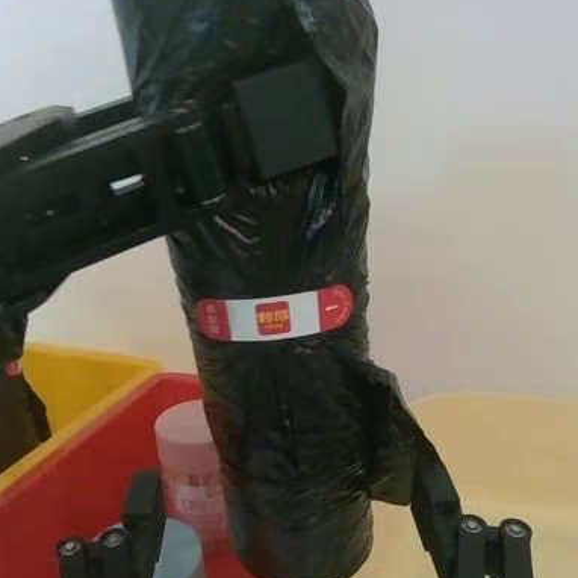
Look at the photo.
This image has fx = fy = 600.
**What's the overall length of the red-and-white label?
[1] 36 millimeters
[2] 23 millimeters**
1

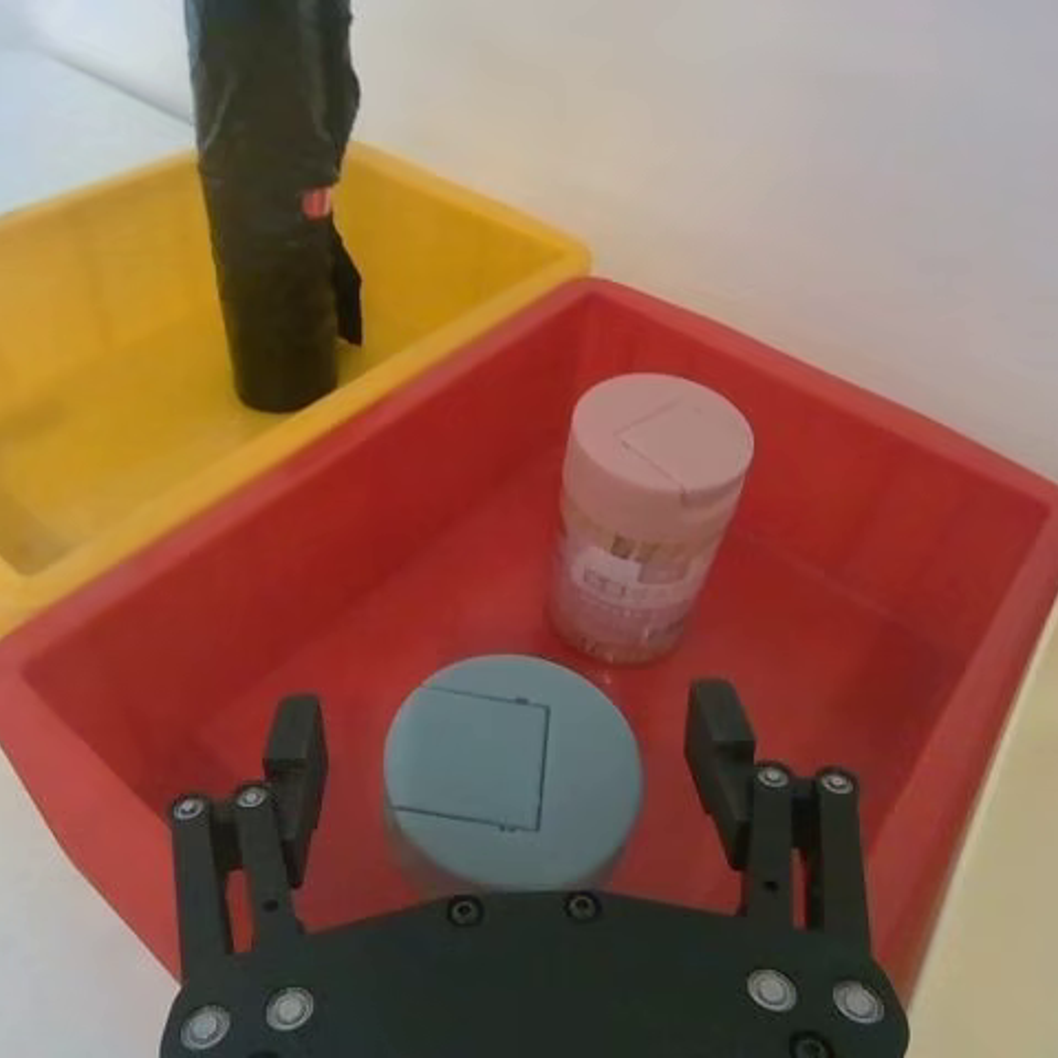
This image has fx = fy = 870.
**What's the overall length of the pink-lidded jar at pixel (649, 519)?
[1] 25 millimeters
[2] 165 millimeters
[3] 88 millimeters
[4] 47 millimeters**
3

